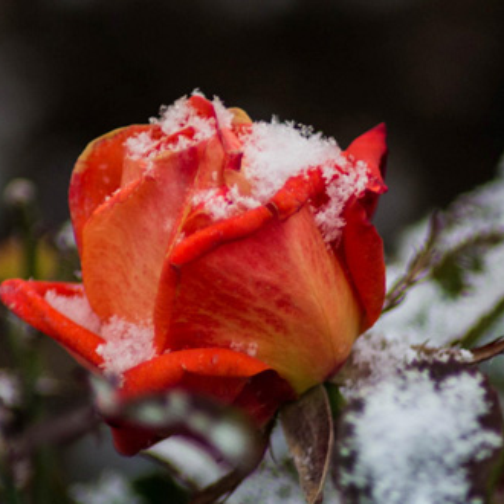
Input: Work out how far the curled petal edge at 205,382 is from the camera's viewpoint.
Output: Maybe 7.8 in.
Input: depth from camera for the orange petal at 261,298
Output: It's about 7.9 in away.
